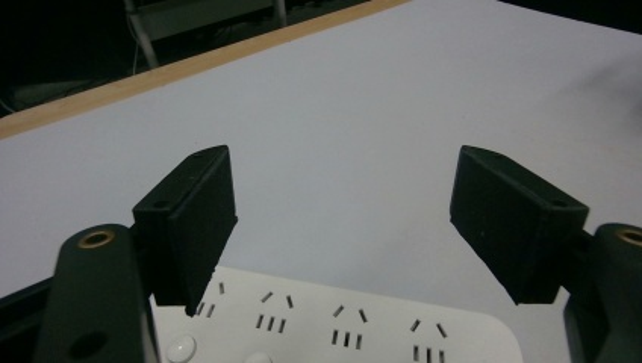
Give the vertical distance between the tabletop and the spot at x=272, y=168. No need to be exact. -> 0 in
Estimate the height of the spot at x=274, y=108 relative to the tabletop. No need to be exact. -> 0 in
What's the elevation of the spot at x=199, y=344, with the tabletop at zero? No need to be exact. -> 1 in
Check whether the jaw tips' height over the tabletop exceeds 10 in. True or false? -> false
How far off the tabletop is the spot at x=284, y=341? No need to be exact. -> 1 in
